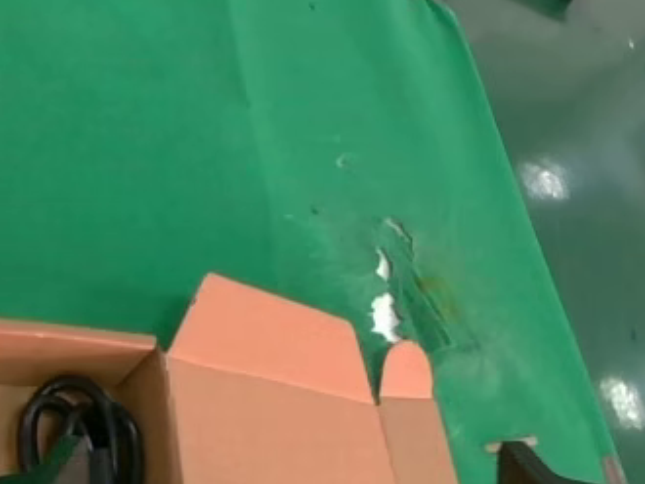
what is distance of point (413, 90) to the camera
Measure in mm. 687 mm.
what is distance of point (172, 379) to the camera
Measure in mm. 349 mm.
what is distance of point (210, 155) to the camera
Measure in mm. 501 mm.
